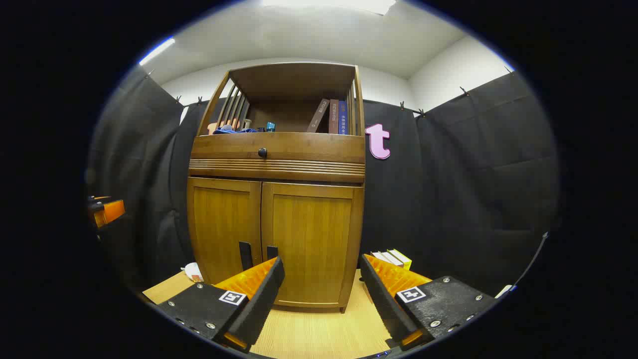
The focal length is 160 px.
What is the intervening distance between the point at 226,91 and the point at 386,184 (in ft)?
5.806

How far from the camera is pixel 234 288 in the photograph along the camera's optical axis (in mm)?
77

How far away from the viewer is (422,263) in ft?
2.937

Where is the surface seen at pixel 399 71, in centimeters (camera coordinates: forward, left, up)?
(193.2, -142.1, 228.8)

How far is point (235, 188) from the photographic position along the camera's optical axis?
15.95 inches

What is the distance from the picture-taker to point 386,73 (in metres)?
1.968

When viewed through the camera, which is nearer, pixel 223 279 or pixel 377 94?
pixel 223 279

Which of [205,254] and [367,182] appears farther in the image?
[367,182]

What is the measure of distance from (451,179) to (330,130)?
35.62 inches

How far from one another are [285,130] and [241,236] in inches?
26.97

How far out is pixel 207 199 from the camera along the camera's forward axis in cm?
39.5

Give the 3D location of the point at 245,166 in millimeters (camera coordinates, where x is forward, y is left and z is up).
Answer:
(423, 217, 55)

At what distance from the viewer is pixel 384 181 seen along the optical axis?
1066 millimetres

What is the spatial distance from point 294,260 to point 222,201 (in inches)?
11.26

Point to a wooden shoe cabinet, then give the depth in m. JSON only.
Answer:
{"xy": [277, 164], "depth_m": 0.430}

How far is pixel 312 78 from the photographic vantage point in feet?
2.041

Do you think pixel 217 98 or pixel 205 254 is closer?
pixel 205 254

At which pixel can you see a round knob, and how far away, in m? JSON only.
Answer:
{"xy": [262, 152], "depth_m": 0.408}

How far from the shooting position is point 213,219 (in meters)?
0.393
